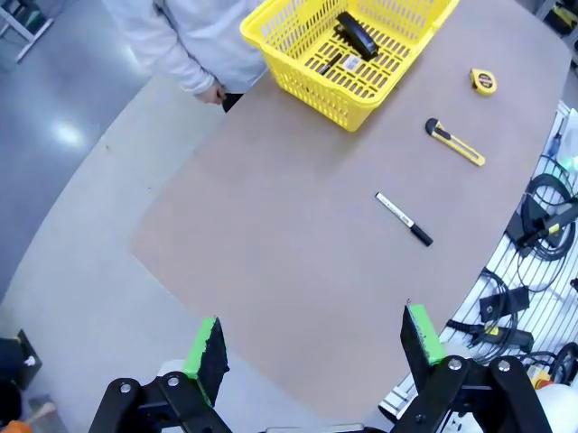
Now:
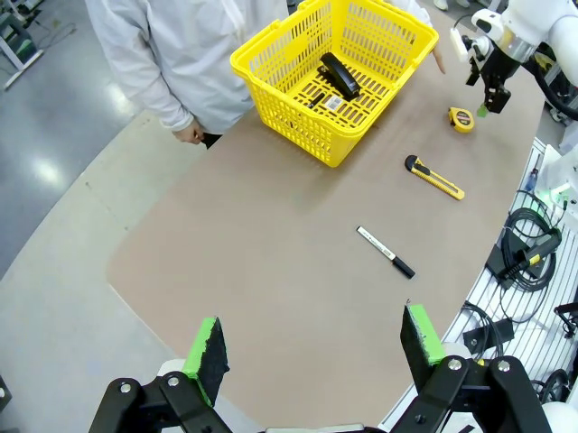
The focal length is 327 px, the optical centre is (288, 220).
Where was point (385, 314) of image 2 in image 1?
[401, 280]
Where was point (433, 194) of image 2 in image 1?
[454, 159]
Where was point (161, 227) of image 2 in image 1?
[180, 196]
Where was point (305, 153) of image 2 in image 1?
[323, 117]
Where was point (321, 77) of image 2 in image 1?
[337, 36]
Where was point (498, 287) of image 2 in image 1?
[517, 254]
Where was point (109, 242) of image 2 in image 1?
[133, 202]
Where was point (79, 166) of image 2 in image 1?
[98, 130]
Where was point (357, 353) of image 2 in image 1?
[372, 318]
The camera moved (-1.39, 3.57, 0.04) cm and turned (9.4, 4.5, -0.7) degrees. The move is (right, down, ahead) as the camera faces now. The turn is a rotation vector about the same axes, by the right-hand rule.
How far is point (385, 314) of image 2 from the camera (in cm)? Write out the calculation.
Same point in image 1: (401, 280)
Lens distortion: too large to triangulate
Estimated depth ≈ 55.3 cm
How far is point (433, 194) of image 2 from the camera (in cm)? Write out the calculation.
Same point in image 1: (454, 159)
Lens distortion: too large to triangulate
Estimated depth ≈ 62.4 cm
